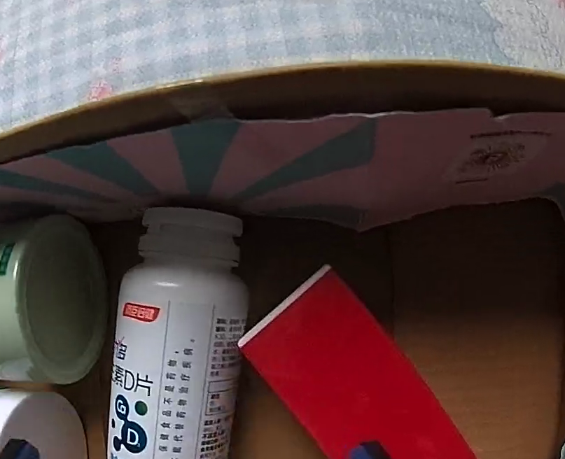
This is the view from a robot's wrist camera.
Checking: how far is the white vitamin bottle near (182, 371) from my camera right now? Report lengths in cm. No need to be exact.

Approx. 13 cm.

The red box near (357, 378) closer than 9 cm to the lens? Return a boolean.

False

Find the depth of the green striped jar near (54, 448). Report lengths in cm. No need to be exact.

Approx. 15 cm.

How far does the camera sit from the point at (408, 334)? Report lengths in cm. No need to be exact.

Approx. 16 cm.

